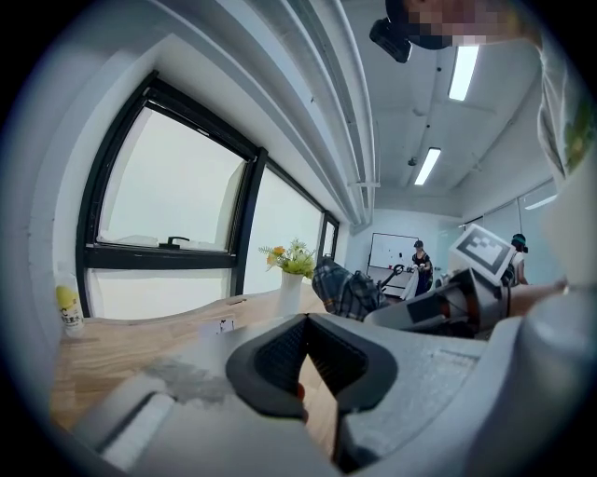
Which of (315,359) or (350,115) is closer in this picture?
(315,359)

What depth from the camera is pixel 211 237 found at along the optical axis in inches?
32.44

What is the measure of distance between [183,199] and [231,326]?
74.3cm

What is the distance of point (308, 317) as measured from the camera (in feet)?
0.319

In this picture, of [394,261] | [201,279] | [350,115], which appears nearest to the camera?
[201,279]

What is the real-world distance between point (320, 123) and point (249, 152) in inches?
22.61

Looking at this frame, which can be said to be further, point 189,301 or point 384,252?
point 384,252

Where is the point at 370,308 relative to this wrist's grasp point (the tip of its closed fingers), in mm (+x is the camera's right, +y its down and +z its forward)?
(74, 28, 35)

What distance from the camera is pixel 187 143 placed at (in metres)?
0.568

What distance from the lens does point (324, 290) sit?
0.190 meters

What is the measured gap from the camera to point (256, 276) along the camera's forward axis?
3.765ft

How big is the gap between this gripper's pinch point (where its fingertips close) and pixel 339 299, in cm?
7.5

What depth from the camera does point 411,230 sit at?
2.807 m

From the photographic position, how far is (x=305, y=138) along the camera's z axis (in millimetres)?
1022

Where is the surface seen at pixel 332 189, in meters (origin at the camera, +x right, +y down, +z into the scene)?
(0.417, -0.651, 1.739)

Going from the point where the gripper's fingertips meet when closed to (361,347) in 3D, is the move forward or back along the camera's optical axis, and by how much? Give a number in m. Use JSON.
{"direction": "back", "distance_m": 0.054}

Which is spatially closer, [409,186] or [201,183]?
[201,183]

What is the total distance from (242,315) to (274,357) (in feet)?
1.833

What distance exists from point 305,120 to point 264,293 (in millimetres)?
1256

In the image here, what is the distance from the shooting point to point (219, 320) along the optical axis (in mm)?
263

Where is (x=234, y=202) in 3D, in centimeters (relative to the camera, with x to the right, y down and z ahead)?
(-46.4, -26.4, 92.6)

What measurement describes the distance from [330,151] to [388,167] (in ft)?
7.699

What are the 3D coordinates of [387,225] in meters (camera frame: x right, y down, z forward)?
(2.108, -0.336, 3.084)

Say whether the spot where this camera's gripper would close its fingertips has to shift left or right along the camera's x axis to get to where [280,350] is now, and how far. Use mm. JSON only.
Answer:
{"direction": "left", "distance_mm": 20}

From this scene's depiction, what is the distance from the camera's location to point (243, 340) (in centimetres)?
6.5

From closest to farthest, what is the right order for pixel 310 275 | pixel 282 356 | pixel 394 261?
1. pixel 282 356
2. pixel 310 275
3. pixel 394 261

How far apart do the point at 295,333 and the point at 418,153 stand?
3.343 metres
